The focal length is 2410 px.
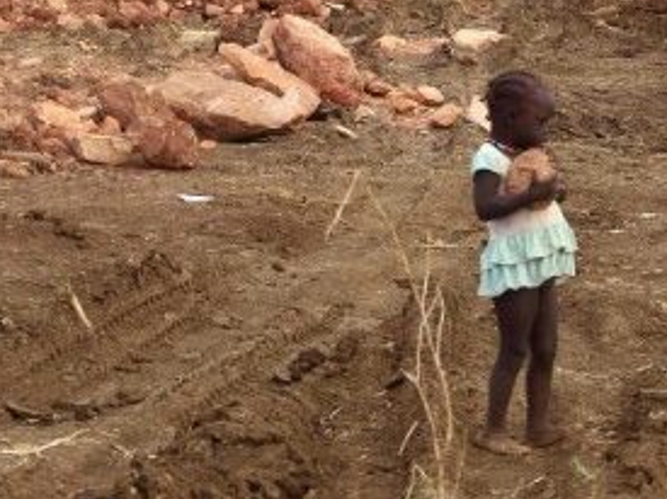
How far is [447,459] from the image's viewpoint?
6.64m

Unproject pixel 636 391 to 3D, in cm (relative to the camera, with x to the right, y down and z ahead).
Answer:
(96, 45, 764)

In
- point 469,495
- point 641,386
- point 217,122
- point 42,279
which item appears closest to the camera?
point 469,495

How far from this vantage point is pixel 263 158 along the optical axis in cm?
1237

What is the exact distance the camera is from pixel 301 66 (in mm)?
13858

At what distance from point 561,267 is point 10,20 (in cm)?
1100

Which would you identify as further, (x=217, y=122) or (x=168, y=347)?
(x=217, y=122)

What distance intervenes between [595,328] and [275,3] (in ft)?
33.4

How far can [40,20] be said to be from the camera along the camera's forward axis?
56.9 ft

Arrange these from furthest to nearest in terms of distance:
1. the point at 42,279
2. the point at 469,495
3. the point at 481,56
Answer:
the point at 481,56 > the point at 42,279 > the point at 469,495

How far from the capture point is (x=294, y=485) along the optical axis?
262 inches

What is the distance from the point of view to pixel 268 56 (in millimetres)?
14184

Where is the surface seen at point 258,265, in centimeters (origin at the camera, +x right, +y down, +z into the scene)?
(-30, 6, 973)

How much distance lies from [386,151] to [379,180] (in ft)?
2.91

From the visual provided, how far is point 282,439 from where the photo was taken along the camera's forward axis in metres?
7.06

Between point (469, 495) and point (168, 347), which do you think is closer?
point (469, 495)

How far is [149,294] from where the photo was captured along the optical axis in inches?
356

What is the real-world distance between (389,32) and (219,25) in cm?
130

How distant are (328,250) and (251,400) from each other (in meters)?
2.66

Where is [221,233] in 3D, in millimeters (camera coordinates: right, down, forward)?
(-474, -68, 10283)

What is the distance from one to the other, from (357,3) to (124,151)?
6947mm

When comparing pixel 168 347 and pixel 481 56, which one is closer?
pixel 168 347

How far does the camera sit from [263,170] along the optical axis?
39.4 feet
